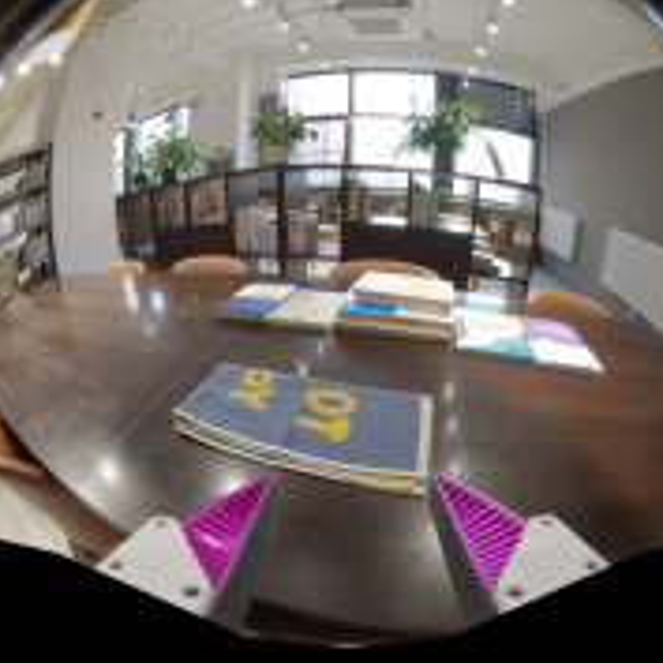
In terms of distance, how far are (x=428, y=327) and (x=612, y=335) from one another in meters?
0.67

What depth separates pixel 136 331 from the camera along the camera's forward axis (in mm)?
750

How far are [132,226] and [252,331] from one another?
8.685 ft

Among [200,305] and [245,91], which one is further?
[245,91]

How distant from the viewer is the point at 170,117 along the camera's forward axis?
5283 mm

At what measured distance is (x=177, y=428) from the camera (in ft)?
1.43

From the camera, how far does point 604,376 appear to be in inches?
21.35

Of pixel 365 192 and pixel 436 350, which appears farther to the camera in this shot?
pixel 365 192

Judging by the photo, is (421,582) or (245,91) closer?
(421,582)

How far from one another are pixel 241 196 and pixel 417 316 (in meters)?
1.83

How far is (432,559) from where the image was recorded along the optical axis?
25.8 centimetres

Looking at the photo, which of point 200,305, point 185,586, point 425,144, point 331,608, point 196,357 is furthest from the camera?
point 425,144

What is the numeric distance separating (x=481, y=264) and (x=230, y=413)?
173.4 centimetres

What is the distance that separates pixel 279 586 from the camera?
23.8 centimetres

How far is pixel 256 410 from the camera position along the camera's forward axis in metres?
0.46

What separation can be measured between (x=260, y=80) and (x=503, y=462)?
7437 millimetres

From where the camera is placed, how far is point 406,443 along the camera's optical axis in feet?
1.31

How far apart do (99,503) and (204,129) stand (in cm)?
698.2

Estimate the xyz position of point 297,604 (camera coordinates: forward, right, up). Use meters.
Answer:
(0.220, -0.036, -0.249)

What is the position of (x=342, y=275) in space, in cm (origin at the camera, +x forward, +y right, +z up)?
(113.3, 3.8, 19.7)

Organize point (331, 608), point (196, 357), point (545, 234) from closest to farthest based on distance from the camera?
1. point (331, 608)
2. point (196, 357)
3. point (545, 234)

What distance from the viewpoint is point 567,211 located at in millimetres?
3760

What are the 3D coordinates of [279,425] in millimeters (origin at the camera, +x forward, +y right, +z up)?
(430, -72, -126)
